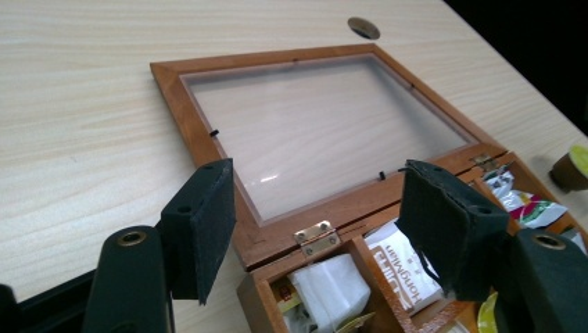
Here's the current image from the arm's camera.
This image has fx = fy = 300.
Prompt: If the camera's far clipping plane were pulled steadily inward, which of the brass hinge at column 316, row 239 or the lid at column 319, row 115 would get clipped first?
Response: The lid.

Prompt: Assuming they are the same real size, which would fill less of this camera's frame, the lid or the brass hinge?
Response: The lid.

